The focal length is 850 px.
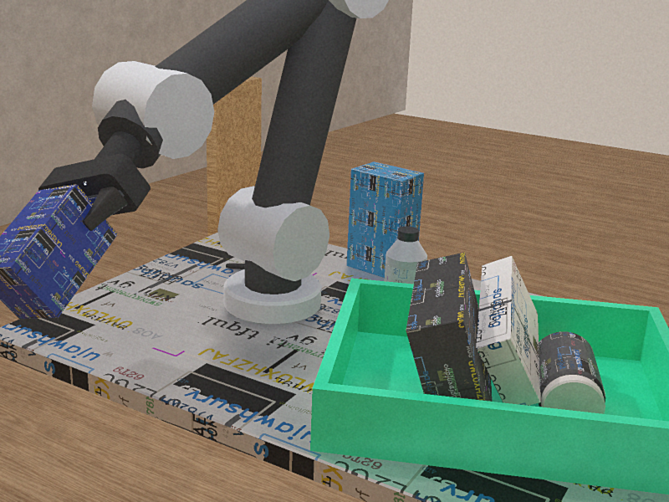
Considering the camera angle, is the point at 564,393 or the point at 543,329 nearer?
the point at 564,393

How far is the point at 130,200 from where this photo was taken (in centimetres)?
95.8

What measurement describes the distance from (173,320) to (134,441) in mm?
1027

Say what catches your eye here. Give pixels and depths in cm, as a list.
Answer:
- jar [569,374]: 92.3 cm
- box [446,330]: 85.7 cm

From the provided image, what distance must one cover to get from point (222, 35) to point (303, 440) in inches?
20.28

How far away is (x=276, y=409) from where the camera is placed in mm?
967

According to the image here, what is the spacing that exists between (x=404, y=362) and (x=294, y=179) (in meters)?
0.286

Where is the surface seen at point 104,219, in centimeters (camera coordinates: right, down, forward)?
(-25.6, -3.5, 94.0)

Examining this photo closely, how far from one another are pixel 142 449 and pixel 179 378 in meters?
1.122

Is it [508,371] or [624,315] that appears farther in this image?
[624,315]

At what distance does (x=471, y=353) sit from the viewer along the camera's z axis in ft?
2.826

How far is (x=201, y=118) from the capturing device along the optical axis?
1.080 metres

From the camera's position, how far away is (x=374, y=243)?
1338 mm

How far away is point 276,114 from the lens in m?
1.147

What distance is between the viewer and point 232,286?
1202 mm

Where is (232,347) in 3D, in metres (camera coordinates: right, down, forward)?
(-0.133, 0.126, 1.104)

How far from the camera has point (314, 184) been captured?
1.171 meters

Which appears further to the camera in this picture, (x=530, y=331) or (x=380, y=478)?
(x=530, y=331)
